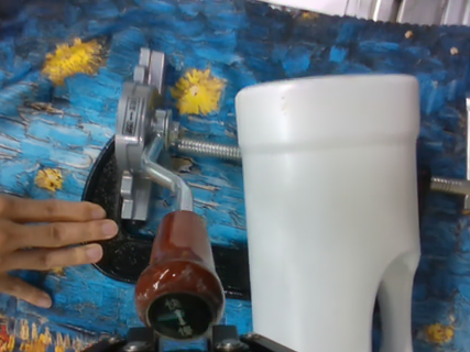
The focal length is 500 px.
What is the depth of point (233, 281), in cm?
43.9
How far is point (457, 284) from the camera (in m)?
0.436
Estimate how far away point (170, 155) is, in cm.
45.3
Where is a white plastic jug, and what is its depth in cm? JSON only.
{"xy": [334, 220], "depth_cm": 32.9}
